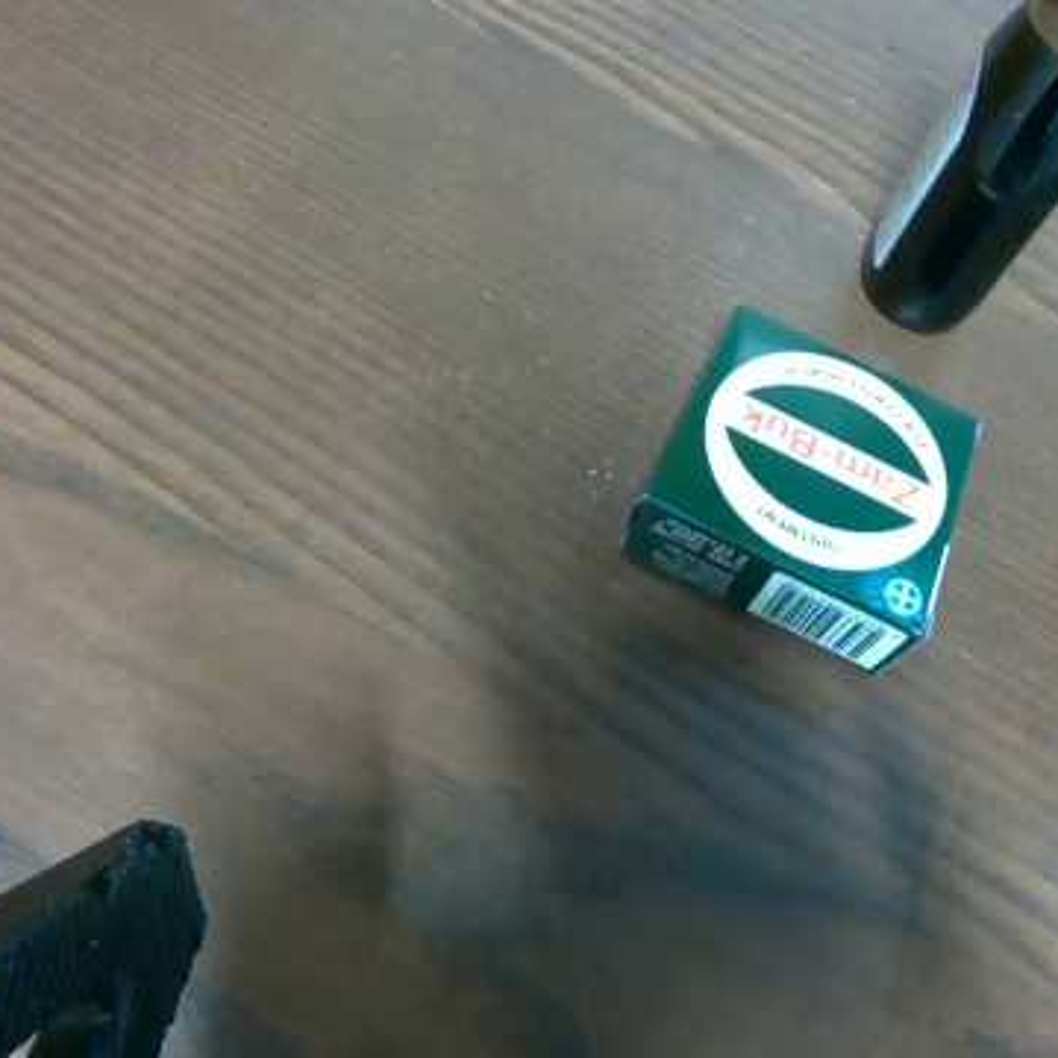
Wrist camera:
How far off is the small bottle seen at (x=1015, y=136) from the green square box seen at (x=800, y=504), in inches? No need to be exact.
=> ~4 in
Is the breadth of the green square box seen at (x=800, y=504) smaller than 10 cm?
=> Yes
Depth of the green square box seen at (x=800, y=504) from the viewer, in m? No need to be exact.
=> About 0.20 m from the camera.
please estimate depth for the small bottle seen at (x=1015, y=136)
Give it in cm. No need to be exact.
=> Close to 22 cm.
